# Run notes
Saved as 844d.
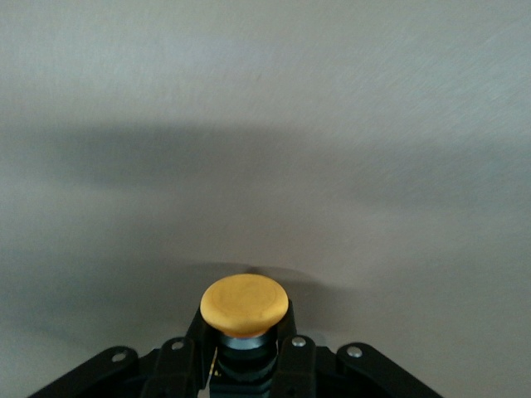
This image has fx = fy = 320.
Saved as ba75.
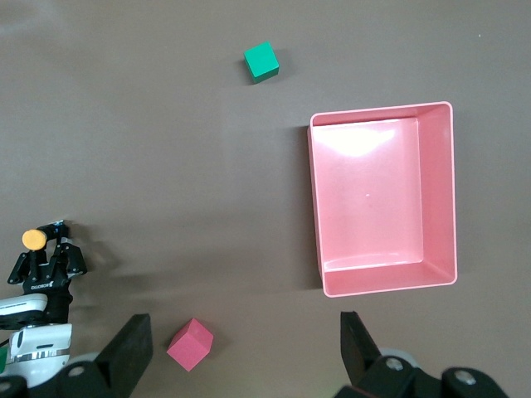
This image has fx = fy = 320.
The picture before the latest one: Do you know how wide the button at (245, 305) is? 4.0 centimeters.
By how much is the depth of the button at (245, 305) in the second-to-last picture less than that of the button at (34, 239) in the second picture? 41.4 centimeters.
